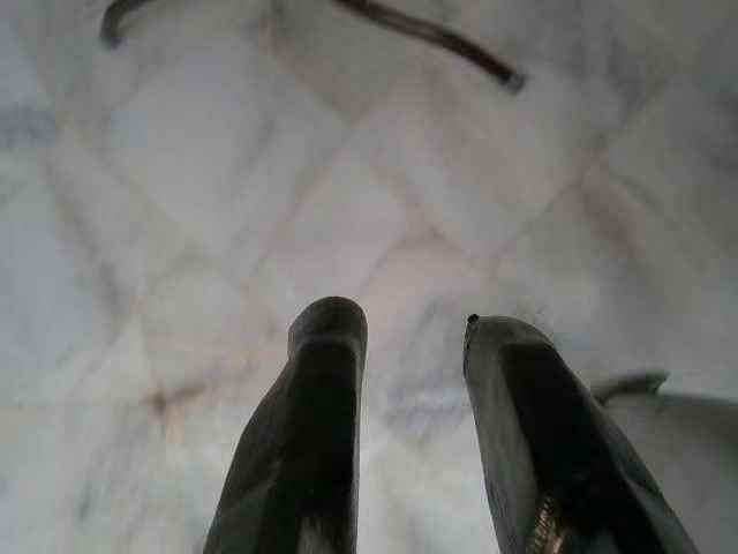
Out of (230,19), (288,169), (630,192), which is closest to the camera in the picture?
(630,192)

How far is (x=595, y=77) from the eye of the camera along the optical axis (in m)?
0.603

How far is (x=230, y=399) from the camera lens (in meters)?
0.676

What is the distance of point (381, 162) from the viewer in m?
0.646

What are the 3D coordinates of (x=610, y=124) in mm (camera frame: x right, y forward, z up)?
(304, 598, 194)

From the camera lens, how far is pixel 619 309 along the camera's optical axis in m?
0.590

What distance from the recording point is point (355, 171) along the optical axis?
2.143 feet

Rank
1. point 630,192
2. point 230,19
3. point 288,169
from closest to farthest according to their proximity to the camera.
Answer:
point 630,192, point 288,169, point 230,19

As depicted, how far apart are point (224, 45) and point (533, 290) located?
62.4cm

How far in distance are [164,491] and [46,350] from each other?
0.311 meters

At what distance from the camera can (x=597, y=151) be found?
23.55 inches

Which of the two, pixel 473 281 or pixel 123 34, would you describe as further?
pixel 123 34

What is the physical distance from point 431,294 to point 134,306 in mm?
461

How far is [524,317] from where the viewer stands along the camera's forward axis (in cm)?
60.8

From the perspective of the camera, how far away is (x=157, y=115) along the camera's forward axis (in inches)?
30.67

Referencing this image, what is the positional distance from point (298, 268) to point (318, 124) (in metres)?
0.211

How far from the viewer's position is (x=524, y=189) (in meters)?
0.612

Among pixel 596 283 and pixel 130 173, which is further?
pixel 130 173

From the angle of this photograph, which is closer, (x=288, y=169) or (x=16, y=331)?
(x=288, y=169)

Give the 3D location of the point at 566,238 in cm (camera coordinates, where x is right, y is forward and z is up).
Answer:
(24.9, 60.2, 4.8)

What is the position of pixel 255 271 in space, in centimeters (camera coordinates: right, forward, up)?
(-17.0, 67.8, 0.5)

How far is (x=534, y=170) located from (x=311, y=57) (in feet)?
1.221

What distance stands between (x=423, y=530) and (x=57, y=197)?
789mm
